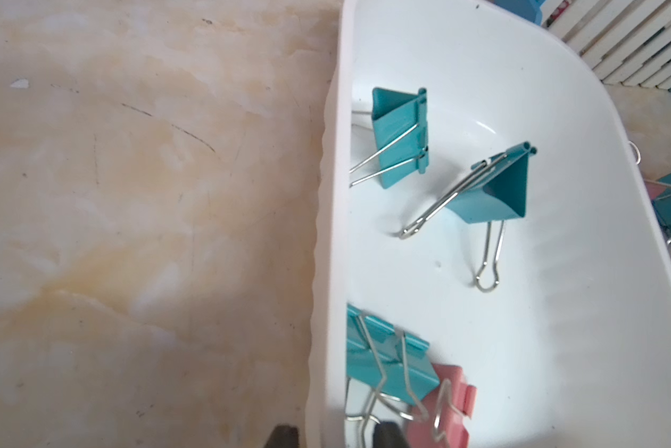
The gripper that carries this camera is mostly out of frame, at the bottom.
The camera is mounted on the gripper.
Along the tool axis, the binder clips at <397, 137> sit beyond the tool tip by 11.5 centimeters.
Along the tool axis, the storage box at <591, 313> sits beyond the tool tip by 8.8 centimeters.
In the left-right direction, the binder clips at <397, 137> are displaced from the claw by 3.3 centimeters to the right.
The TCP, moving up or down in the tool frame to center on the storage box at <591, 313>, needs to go 2.7 centimeters down.
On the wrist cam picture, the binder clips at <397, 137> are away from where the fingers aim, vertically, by 5.1 centimeters up.
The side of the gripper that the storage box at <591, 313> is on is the right.
